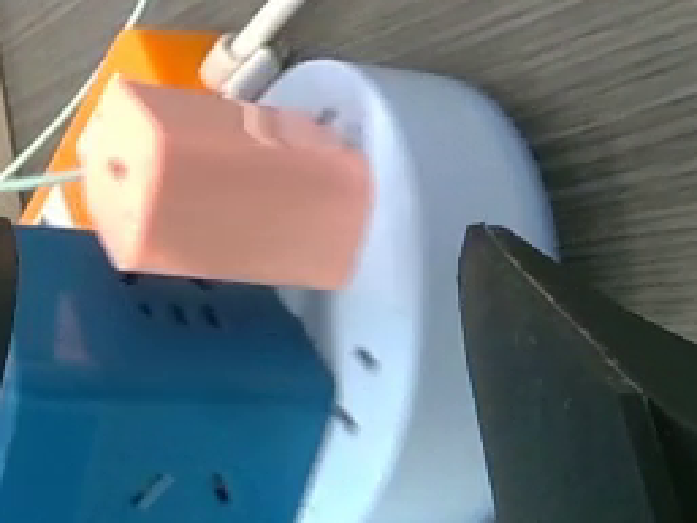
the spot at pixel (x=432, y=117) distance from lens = 19.6 cm
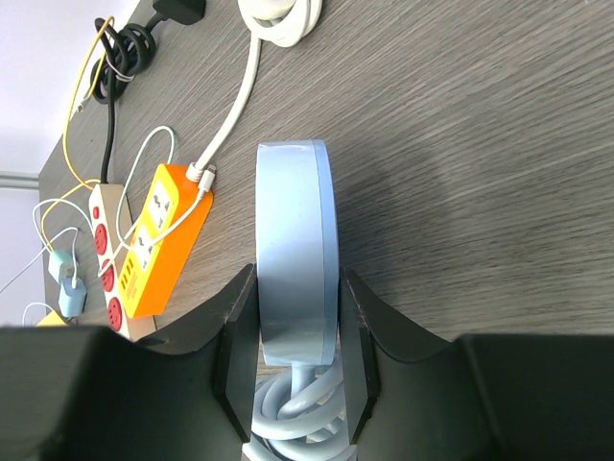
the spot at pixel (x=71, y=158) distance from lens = 62.1 cm
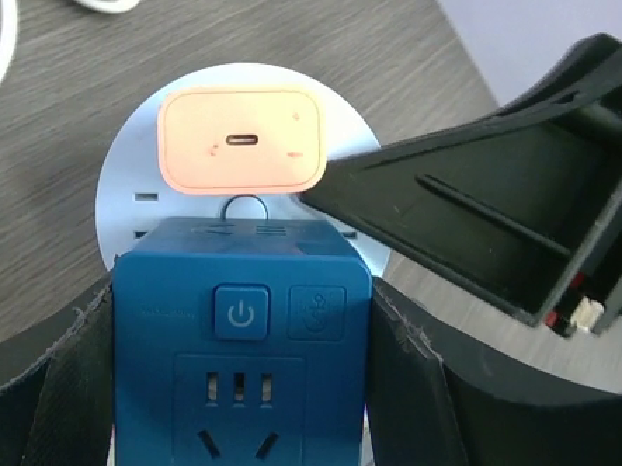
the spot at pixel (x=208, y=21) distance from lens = 31.2 cm
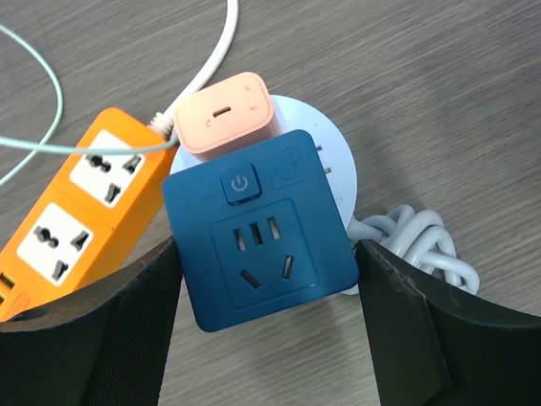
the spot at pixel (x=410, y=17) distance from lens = 22.8 cm
